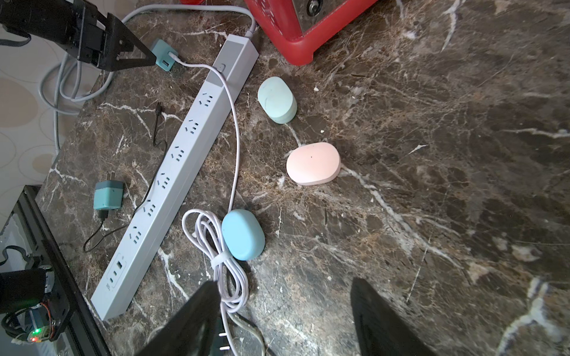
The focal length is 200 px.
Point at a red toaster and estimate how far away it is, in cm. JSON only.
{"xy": [290, 40], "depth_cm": 24.1}
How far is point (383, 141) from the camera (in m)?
0.217
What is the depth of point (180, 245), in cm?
29.5
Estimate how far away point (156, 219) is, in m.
0.285
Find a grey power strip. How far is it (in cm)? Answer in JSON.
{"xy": [172, 160], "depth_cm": 29.2}
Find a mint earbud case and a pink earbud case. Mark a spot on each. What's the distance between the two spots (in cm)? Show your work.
Mint earbud case: at (276, 100), depth ~ 25.0 cm
Pink earbud case: at (313, 165), depth ~ 21.4 cm
Difference in the image plane ~ 8.8 cm
Depth difference = 25.0 - 21.4 = 3.6 cm
Straight-line distance = sqrt(difference in the image plane**2 + depth difference**2) = sqrt(8.8**2 + 3.6**2) = 9.5 cm
